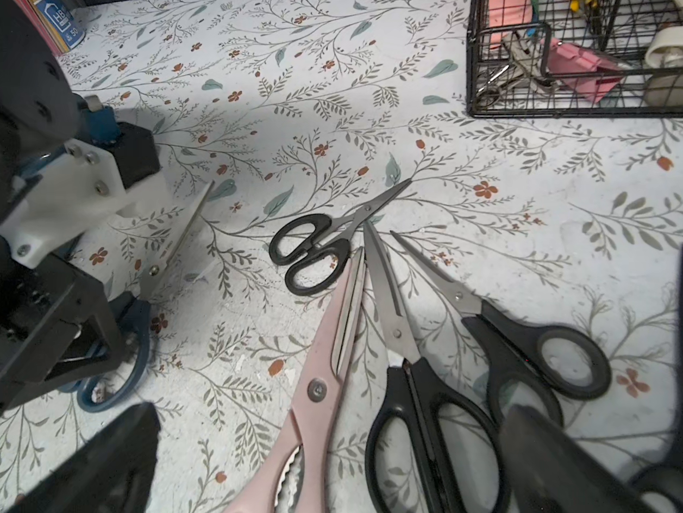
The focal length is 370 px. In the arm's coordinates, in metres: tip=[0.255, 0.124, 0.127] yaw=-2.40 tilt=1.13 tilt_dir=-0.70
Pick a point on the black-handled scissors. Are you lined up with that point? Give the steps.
Black-handled scissors: pixel (308, 252)
Going straight down, the gripper lands at: (398, 469)
Offset right in the image ≈ -0.054 m
Offset up in the image ≈ 0.127 m
Image right, in the arm's axes = (cos(yaw), sin(yaw)) = (cos(-2.40), sin(-2.40)) = (-0.737, -0.675)
Image up, in the arm's axes = (-sin(yaw), cos(yaw)) = (0.675, -0.737)
Move = offset right × image right + offset up × image up = -0.054 × (-0.737, -0.675) + 0.127 × (0.675, -0.737) = (0.126, -0.057) m
Goal = tip + move = (0.255, 0.124) + (0.126, -0.057) = (0.381, 0.067) m
Length of the move = √(0.126² + (-0.057)²) = 0.138 m
Lined up (within 0.02 m)? 0.138 ≥ 0.02, so no
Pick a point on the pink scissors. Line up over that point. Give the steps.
Pink scissors: pixel (305, 433)
Going straight down, the gripper lands at: (398, 469)
Offset right in the image ≈ -0.050 m
Offset up in the image ≈ 0.015 m
Image right, in the arm's axes = (cos(yaw), sin(yaw)) = (cos(-2.40), sin(-2.40)) = (-0.737, -0.675)
Image up, in the arm's axes = (-sin(yaw), cos(yaw)) = (0.675, -0.737)
Move = offset right × image right + offset up × image up = -0.050 × (-0.737, -0.675) + 0.015 × (0.675, -0.737) = (0.047, 0.023) m
Goal = tip + move = (0.255, 0.124) + (0.047, 0.023) = (0.302, 0.147) m
Length of the move = √(0.047² + 0.023²) = 0.052 m
Lined up before moving (within 0.02 m)? 0.052 ≥ 0.02, so no
